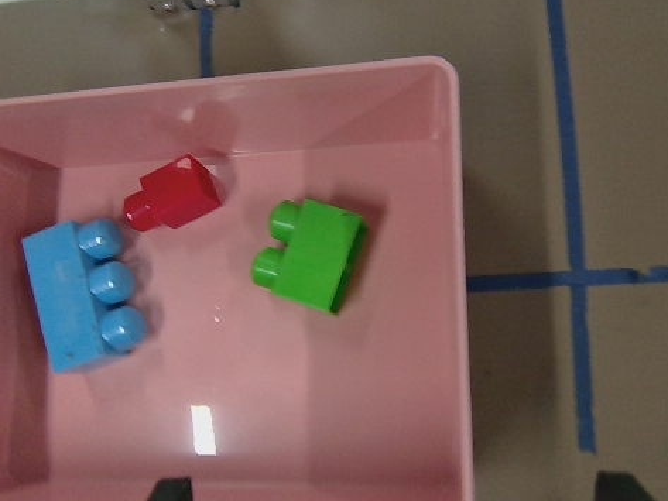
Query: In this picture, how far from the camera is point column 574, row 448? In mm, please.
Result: 388
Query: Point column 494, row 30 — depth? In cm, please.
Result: 43.5
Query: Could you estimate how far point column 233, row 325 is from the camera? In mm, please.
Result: 439
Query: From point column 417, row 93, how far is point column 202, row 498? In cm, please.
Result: 26.8
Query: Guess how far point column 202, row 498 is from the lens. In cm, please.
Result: 39.1
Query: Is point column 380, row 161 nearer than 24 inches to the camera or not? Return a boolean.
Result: true
